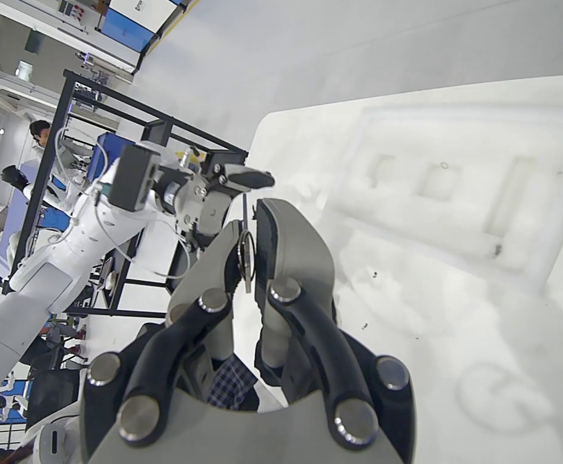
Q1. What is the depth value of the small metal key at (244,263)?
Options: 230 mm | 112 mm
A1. 112 mm

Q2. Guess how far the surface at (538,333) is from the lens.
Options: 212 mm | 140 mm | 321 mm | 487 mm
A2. 321 mm

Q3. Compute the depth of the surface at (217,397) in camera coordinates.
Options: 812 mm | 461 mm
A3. 812 mm

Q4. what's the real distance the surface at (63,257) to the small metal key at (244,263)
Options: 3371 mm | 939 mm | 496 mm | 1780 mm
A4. 496 mm

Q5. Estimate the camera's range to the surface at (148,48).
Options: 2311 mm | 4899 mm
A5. 4899 mm

